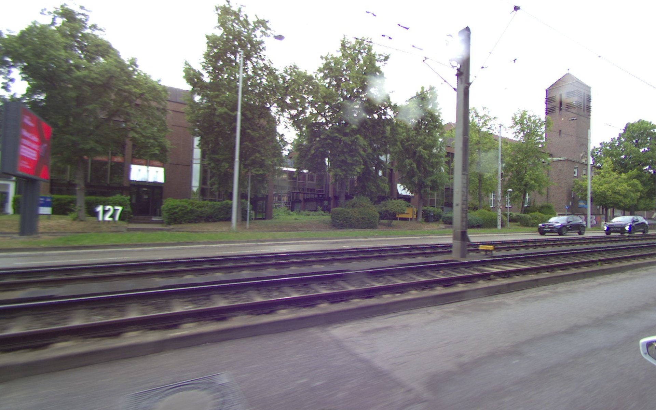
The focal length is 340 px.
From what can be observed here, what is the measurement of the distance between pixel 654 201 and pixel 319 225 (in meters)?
93.7

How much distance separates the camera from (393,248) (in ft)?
42.1

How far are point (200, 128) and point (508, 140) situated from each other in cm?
3800

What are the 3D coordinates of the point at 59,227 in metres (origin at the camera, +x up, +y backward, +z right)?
(-1.03, -18.33, -14.74)

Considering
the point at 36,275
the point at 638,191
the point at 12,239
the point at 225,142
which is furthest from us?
the point at 638,191

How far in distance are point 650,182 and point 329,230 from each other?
2244 inches

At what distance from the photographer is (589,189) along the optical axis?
45.2 meters

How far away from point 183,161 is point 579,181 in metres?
50.5

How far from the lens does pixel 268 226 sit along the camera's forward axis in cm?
2410

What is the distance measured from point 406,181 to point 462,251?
21.0m

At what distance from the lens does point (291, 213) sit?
3301cm

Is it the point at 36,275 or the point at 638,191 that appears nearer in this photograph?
the point at 36,275

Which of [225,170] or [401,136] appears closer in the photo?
[225,170]

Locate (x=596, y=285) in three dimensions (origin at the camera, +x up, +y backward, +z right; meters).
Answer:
(-1.51, -6.83, 5.40)

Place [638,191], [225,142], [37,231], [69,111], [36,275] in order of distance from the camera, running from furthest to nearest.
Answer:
[638,191]
[225,142]
[69,111]
[37,231]
[36,275]

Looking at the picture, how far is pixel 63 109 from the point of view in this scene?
701 inches

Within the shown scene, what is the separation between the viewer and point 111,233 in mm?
16144

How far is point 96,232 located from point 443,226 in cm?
2396

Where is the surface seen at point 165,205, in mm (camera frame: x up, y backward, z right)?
(113, -23308, -11419)

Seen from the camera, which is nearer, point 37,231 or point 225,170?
point 37,231

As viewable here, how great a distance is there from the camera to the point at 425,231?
81.5 ft

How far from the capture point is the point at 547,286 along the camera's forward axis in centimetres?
673

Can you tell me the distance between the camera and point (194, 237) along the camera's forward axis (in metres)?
16.9
